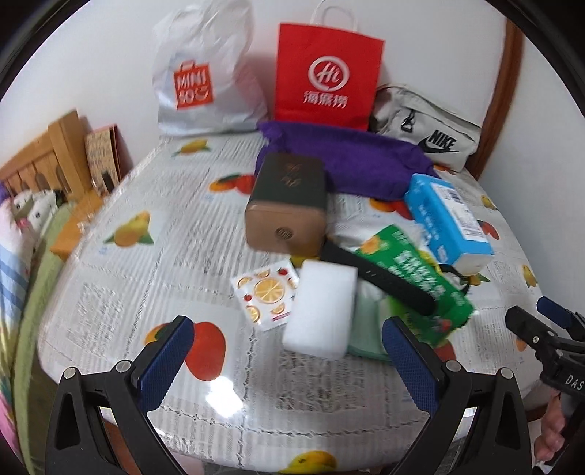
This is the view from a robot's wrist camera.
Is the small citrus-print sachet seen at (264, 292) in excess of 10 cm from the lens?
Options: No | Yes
Yes
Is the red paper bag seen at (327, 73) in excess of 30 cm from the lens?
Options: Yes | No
Yes
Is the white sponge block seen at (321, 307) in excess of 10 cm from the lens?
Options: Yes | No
Yes
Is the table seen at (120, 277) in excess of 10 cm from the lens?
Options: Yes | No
Yes
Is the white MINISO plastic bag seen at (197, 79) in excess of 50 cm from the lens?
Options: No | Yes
No
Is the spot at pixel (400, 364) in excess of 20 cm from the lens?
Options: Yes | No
No
